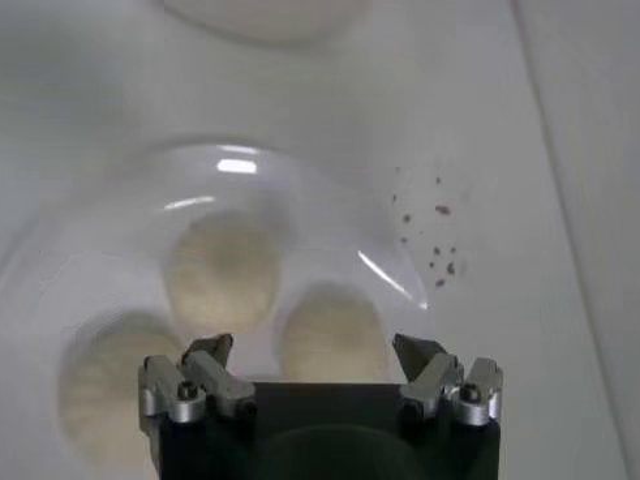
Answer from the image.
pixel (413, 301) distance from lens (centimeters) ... 34.0
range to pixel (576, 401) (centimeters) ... 38.6
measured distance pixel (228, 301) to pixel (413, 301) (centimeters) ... 14.4
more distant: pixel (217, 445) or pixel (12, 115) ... pixel (12, 115)
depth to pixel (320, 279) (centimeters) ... 33.0
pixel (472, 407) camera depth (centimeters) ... 15.1
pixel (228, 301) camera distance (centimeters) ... 30.7
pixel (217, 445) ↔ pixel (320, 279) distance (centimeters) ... 20.2
